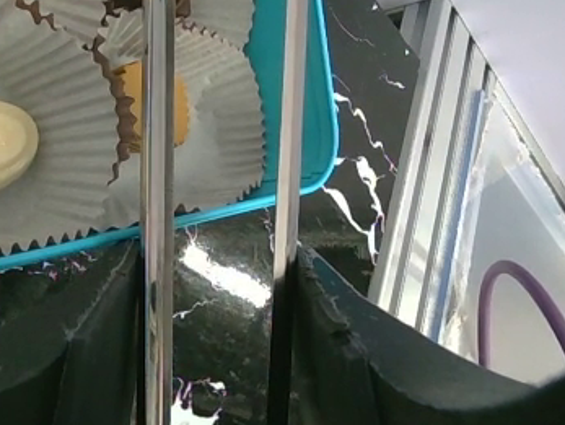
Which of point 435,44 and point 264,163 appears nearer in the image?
point 264,163

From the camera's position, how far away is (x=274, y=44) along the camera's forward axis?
8.60 inches

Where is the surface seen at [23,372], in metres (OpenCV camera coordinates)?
(-0.031, 0.019, 0.073)

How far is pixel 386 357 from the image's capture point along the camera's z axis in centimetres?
8.6

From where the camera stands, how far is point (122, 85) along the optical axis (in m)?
0.18

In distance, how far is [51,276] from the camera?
190 mm

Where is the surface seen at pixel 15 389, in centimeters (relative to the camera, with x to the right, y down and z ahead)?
(-2.7, 1.8, 6.3)

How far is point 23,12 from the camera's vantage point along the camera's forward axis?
155mm

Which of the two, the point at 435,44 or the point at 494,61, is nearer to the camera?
the point at 435,44

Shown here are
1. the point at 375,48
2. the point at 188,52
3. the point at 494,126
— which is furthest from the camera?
the point at 494,126

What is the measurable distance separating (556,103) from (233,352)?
1.187ft

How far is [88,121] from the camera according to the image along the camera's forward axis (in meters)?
0.17

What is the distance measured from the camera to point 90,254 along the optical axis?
20.1 centimetres

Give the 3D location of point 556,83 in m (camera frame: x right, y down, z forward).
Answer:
(0.198, -0.094, 0.475)

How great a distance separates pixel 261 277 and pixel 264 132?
6.8 cm

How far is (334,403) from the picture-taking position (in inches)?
3.98

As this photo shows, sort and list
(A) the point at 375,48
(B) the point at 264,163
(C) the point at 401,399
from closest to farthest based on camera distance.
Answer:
(C) the point at 401,399 < (B) the point at 264,163 < (A) the point at 375,48

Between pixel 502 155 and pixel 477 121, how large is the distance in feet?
0.13

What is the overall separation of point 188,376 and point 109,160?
0.09m

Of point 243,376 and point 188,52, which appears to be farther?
point 243,376

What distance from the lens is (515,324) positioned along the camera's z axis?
1.551 feet

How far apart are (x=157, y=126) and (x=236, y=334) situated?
13.5 centimetres

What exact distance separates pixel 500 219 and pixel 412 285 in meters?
0.13
